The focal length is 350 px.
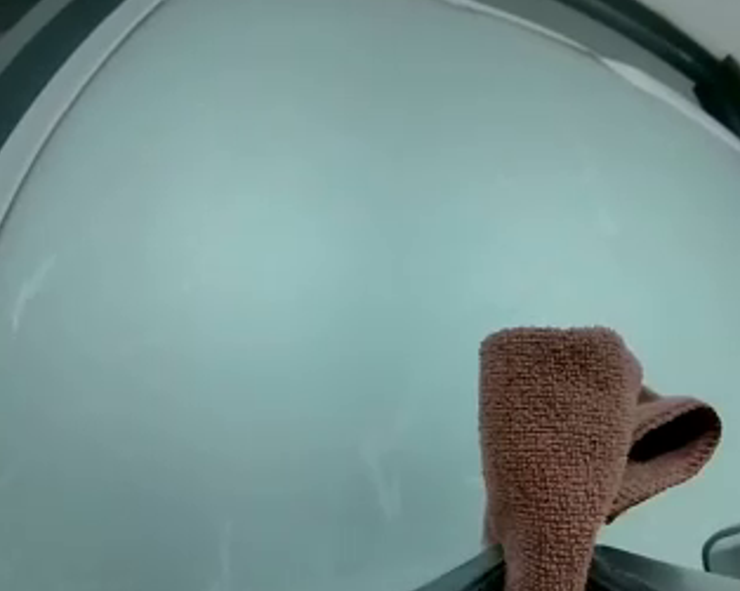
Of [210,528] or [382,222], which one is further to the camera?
[382,222]

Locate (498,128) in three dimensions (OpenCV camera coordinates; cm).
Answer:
(17.1, -25.7, 50.2)

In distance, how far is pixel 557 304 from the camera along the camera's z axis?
380mm

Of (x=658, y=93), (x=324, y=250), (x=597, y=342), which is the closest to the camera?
(x=597, y=342)

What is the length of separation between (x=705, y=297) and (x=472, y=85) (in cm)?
52.8

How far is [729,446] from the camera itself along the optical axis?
1.004 ft

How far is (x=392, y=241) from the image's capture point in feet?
1.293

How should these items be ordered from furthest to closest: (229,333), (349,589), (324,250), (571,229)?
(571,229)
(324,250)
(229,333)
(349,589)

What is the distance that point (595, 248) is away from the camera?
42.6 centimetres

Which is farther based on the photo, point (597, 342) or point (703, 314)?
point (703, 314)

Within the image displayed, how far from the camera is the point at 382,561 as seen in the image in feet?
0.847

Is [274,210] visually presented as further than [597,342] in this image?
Yes

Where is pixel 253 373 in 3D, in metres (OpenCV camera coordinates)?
(-0.104, 0.064, 0.326)

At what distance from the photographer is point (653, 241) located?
45.3 centimetres

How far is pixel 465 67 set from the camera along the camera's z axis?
1.840 feet

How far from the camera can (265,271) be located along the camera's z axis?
1.207 ft

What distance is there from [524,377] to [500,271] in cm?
34.0

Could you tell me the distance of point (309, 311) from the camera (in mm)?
353

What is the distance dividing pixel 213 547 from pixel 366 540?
0.128m

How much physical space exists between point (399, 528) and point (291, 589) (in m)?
0.106

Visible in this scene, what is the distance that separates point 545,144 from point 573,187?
8.6cm

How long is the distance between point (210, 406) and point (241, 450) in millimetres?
47

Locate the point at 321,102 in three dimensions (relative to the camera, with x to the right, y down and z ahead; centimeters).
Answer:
(-7.4, -24.9, 47.9)
